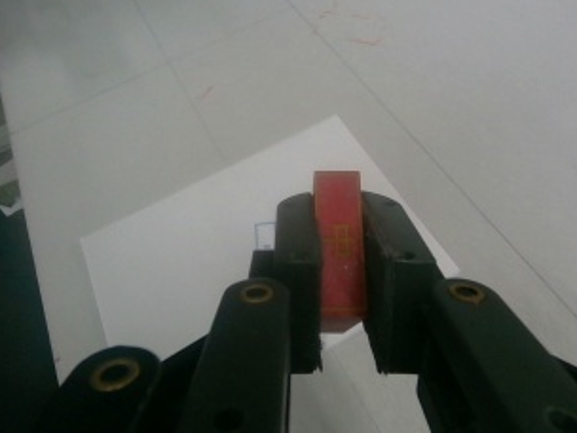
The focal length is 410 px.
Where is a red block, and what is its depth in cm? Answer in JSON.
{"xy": [338, 244], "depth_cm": 9.5}
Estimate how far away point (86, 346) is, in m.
0.180
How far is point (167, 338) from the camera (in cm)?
17.7
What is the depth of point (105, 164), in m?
0.228
